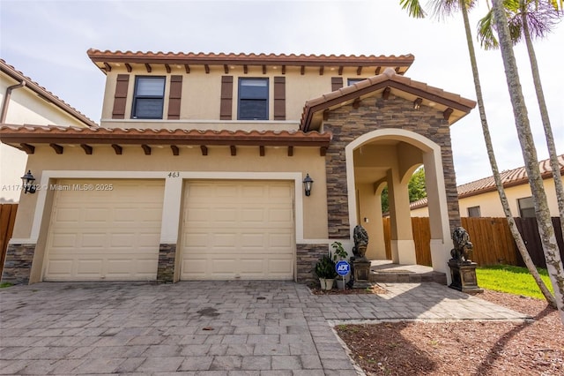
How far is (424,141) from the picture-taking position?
6754 mm

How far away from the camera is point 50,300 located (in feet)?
16.0

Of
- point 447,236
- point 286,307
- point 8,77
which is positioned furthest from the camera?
point 8,77

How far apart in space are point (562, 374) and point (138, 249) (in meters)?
7.83

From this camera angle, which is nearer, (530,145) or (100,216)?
(530,145)

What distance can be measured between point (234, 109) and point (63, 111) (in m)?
8.61

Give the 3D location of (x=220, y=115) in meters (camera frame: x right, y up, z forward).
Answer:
(-2.28, 2.70, 9.17)

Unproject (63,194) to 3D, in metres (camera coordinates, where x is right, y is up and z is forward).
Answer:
(-5.97, -0.18, 6.75)

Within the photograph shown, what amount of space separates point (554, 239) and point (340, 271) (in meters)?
3.48

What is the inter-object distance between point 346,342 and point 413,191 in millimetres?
24993

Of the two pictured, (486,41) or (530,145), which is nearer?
(530,145)

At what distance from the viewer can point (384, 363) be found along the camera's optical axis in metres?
2.70

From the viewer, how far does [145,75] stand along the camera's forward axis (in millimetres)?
9344

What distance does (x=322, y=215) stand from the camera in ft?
21.4

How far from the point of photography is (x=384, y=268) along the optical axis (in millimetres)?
7281

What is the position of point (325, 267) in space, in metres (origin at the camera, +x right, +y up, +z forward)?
(1.04, -1.91, 5.90)

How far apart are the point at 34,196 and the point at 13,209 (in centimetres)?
157

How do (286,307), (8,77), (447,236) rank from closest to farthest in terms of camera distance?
(286,307) < (447,236) < (8,77)

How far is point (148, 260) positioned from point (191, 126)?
488 centimetres

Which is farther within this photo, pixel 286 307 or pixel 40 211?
pixel 40 211

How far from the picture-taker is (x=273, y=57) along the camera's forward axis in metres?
9.31

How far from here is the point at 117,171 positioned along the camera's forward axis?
6699 millimetres

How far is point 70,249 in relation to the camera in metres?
6.52
